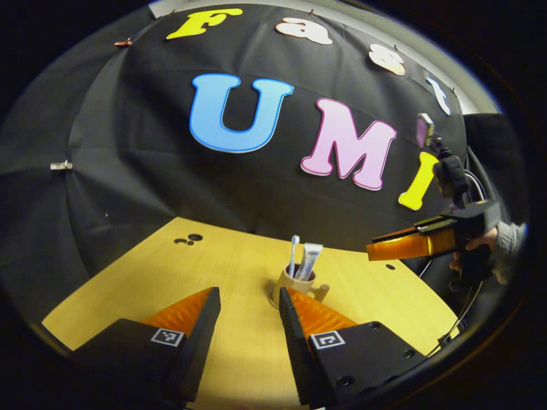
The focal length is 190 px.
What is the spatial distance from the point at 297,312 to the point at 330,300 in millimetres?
400

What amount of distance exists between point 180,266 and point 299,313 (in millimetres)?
418

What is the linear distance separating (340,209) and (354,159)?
0.740ft

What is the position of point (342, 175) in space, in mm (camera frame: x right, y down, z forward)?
(253, -124, 629)

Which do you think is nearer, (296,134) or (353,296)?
(353,296)

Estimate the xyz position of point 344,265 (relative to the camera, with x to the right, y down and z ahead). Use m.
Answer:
(0.285, 0.263, 0.647)

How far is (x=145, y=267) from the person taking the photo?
352 millimetres

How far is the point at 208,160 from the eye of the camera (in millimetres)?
573

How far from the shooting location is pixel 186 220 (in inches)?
27.35

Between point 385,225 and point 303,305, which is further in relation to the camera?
point 385,225

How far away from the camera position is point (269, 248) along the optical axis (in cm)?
65.9

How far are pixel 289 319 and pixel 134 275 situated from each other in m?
0.411

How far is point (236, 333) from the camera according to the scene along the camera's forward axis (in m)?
0.257

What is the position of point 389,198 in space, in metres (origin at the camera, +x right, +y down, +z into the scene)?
(0.508, -0.036, 0.681)

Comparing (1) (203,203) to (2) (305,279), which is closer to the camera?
(2) (305,279)

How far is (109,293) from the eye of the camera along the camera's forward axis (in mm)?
218

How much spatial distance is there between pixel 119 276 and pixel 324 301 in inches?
20.42

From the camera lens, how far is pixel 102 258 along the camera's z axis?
15.47 inches

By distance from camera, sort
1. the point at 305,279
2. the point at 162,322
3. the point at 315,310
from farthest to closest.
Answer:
the point at 305,279 > the point at 315,310 > the point at 162,322

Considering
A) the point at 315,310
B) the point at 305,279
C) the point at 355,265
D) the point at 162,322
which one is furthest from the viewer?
the point at 355,265

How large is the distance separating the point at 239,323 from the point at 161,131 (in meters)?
0.681

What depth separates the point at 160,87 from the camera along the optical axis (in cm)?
43.2

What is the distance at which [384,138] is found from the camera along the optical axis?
583 millimetres
